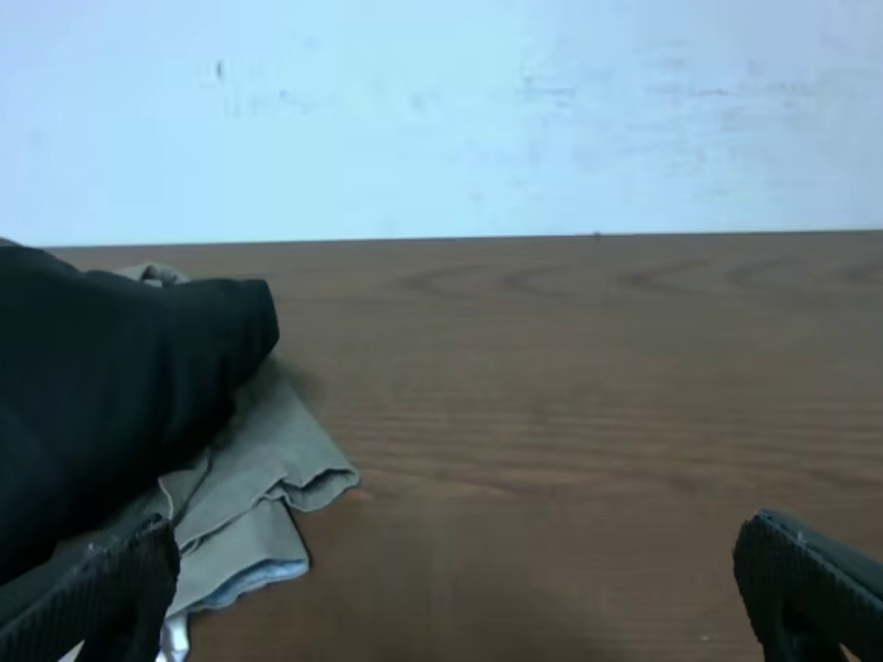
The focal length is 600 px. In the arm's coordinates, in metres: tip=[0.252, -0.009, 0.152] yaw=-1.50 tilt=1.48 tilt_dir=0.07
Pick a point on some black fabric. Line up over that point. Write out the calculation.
Black fabric: pixel (57, 374)
Going straight down, the gripper lands: below the picture
Offset right in the picture ≈ -0.152 m
Offset up in the picture ≈ 0.119 m
Picture right, in the arm's axes = (cos(yaw), sin(yaw)) = (cos(-1.50), sin(-1.50)) = (0.071, -0.997)
Picture up, in the arm's axes = (-sin(yaw), cos(yaw)) = (0.997, 0.071)
Move = offset right × picture right + offset up × picture up = -0.152 × (0.071, -0.997) + 0.119 × (0.997, 0.071) = (0.108, 0.160) m
Target = tip + move = (0.252, -0.009) + (0.108, 0.160) = (0.360, 0.151) m
Length of the move = √(0.108² + 0.160²) = 0.193 m
Lined up already (within 0.02 m)? 0.193 ≥ 0.02, so no
